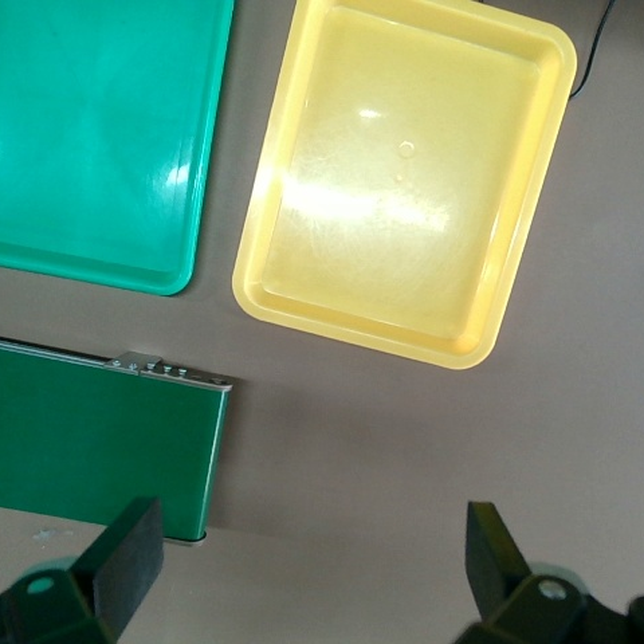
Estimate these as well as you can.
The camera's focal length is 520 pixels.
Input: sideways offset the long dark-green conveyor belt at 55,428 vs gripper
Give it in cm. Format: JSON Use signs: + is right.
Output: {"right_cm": -25.9}
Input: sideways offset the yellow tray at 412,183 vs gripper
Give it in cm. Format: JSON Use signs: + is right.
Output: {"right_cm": 7.3}
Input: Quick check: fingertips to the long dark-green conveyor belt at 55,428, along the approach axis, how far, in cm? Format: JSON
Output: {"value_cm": 30.3}
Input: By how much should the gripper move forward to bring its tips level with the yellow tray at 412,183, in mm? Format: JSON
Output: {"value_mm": 372}
